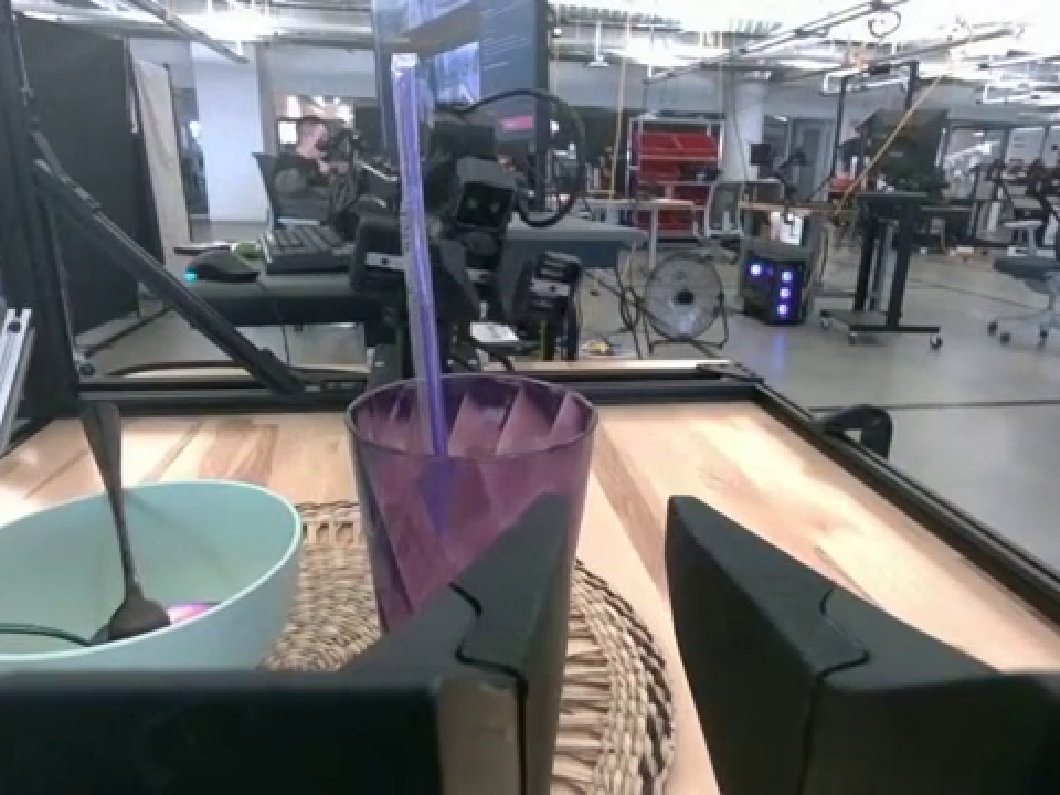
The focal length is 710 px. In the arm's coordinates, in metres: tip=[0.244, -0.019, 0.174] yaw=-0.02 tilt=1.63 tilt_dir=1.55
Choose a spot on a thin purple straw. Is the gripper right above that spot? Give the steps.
Thin purple straw: at (429, 394)
Where the gripper would land: below the image
Offset right in the image ≈ -0.053 m
Offset up in the image ≈ 0.151 m
Image right, in the arm's axes = (cos(yaw), sin(yaw)) = (cos(-0.02), sin(-0.02)) = (1.000, -0.020)
Image up, in the arm's axes = (-sin(yaw), cos(yaw)) = (0.020, 1.000)
Move = offset right · image right + offset up · image up = -0.053 · (1.000, -0.020) + 0.151 · (0.020, 1.000) = (-0.050, 0.152) m
Goal = tip + move = (0.244, -0.019) + (-0.050, 0.152) = (0.194, 0.133) m
Distance to move = √((-0.050)² + 0.152²) = 0.160 m
Lined up (within 0.02 m)? 0.160 ≥ 0.02, so no
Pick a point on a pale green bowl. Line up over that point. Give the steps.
Pale green bowl: at (219, 533)
Where the gripper would land: below the image
Offset right in the image ≈ -0.183 m
Offset up in the image ≈ 0.246 m
Image right, in the arm's axes = (cos(yaw), sin(yaw)) = (cos(-0.02), sin(-0.02)) = (1.000, -0.020)
Image up, in the arm's axes = (-sin(yaw), cos(yaw)) = (0.020, 1.000)
Move = offset right · image right + offset up · image up = -0.183 · (1.000, -0.020) + 0.246 · (0.020, 1.000) = (-0.178, 0.250) m
Goal = tip + move = (0.244, -0.019) + (-0.178, 0.250) = (0.066, 0.231) m
Distance to move = √((-0.178)² + 0.250²) = 0.307 m
Lined up to begin with (within 0.02 m)? 0.307 ≥ 0.02, so no
